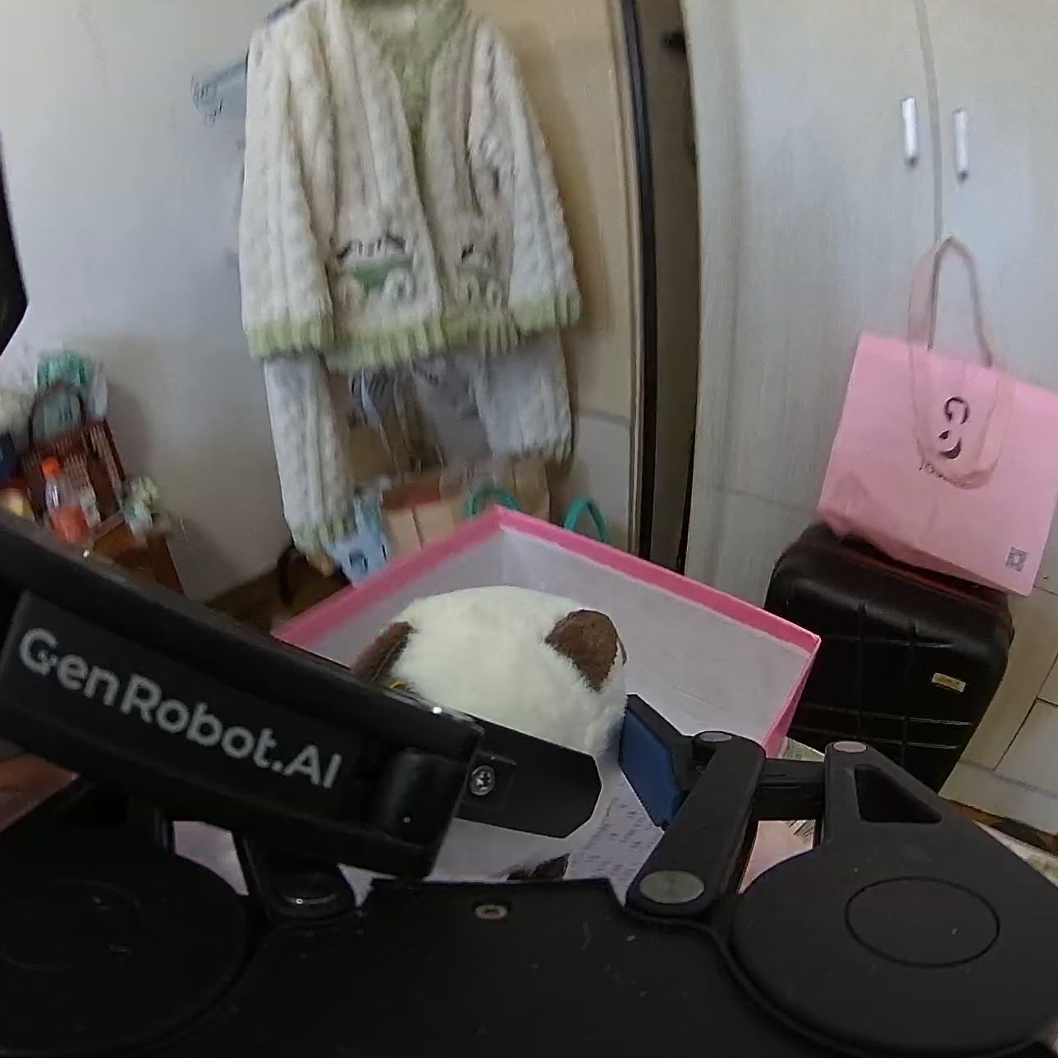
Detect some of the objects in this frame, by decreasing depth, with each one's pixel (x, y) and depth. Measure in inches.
1. brown paper bag: [416, 511]; 41.7 in
2. brown woven basket: [89, 450]; 39.5 in
3. plastic bottle: [66, 515]; 35.2 in
4. black suitcase: [909, 661]; 24.3 in
5. pink white box: [706, 658]; 11.8 in

